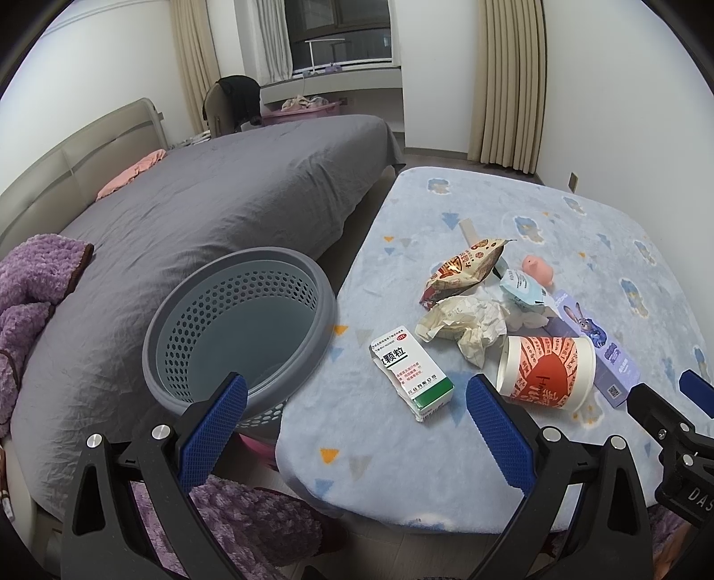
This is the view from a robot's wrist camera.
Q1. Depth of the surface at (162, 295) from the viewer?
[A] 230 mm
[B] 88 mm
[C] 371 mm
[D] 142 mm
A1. C

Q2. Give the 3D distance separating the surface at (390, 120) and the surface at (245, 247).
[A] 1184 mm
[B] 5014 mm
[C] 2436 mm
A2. C

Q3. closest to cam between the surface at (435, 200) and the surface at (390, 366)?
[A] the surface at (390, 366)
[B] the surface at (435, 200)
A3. A

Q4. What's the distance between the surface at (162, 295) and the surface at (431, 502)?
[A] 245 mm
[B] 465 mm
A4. B

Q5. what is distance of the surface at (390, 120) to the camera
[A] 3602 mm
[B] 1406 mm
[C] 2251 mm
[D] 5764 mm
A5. C

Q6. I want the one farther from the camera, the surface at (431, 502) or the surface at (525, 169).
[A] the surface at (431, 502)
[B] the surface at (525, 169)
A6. B

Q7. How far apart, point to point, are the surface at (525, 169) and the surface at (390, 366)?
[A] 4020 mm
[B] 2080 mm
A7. B

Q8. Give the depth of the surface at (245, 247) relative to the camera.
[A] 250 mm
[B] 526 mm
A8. B

